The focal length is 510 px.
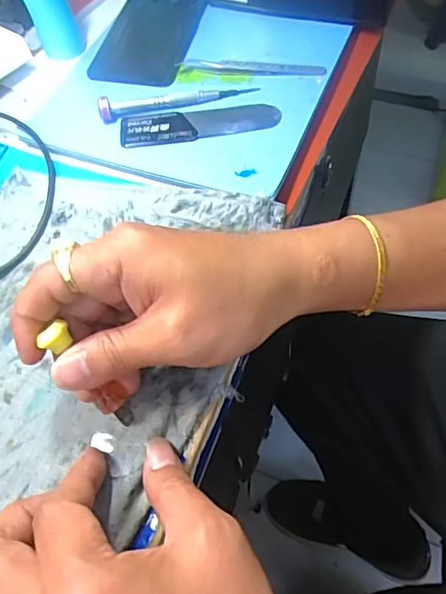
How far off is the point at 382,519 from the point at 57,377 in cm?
79.7

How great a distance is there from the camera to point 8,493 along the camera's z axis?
262mm

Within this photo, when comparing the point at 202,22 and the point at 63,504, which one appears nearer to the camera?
the point at 63,504

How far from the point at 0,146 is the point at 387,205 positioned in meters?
1.293

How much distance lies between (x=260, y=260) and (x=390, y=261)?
2.92 inches

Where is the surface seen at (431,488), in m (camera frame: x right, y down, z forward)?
(0.200, 0.183, 0.503)

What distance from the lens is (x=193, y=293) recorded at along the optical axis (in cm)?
22.9

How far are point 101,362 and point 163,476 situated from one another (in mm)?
62

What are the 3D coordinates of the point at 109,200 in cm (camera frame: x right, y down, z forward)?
(-7.7, -6.6, 34.7)

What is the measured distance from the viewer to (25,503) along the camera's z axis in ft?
0.783

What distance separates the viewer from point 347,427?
0.543m

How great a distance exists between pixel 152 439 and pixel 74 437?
1.59 inches

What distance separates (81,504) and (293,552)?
84.4cm

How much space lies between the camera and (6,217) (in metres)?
0.350

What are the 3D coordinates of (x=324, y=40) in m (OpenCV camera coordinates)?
(0.087, -0.220, 0.424)

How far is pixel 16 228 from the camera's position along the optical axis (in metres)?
0.347

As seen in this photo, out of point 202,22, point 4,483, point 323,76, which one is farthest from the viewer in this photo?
point 202,22

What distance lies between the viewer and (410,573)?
0.858 m

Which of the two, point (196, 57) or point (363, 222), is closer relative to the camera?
point (363, 222)

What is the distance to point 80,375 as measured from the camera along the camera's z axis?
24.1 centimetres

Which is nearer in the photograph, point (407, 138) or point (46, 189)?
point (46, 189)

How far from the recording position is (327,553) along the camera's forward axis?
94.1cm

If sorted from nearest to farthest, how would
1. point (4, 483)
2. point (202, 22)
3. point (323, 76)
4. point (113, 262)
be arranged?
point (113, 262)
point (4, 483)
point (323, 76)
point (202, 22)
